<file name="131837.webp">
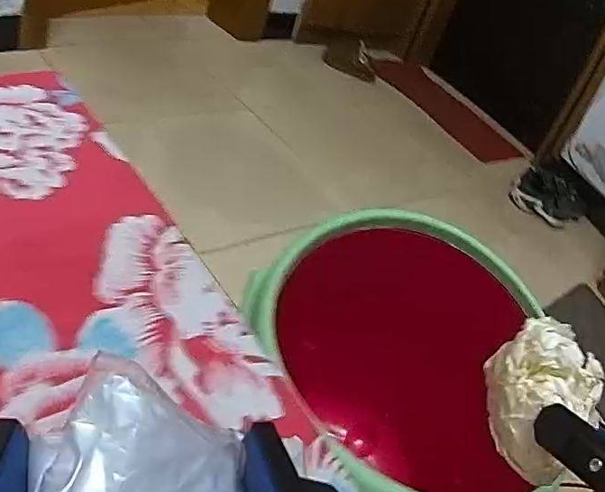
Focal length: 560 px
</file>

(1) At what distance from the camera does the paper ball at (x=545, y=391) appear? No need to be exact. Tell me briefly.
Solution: Roughly 22 centimetres from the viewpoint.
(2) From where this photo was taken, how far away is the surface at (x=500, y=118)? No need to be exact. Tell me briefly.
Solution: Looks like 252 centimetres.
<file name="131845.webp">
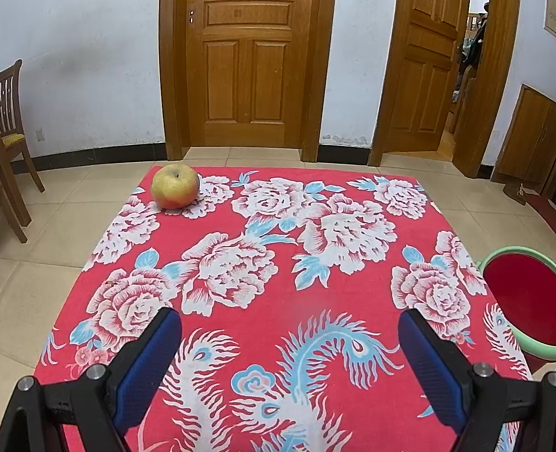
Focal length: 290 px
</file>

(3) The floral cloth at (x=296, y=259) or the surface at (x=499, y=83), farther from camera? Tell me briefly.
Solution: I'd go with the surface at (x=499, y=83).
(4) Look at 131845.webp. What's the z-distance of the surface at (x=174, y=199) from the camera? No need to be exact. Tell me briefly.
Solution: That's 40 centimetres.
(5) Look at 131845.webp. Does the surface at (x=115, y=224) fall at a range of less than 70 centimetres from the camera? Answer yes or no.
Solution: Yes.
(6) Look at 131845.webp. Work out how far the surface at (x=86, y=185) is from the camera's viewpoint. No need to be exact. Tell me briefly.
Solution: 155 centimetres, roughly.
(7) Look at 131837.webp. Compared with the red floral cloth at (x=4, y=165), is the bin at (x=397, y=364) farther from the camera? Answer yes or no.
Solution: Yes.
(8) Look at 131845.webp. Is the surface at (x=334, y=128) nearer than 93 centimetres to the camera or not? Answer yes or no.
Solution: No.
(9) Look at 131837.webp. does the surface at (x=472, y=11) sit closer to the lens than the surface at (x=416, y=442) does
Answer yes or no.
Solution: No.
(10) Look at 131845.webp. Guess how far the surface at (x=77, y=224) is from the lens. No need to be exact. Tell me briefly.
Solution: Its depth is about 126 centimetres.
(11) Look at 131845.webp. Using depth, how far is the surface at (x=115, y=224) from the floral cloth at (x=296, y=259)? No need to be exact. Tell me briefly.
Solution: I'd say 28 centimetres.
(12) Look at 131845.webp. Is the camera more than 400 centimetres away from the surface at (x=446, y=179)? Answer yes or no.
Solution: No.
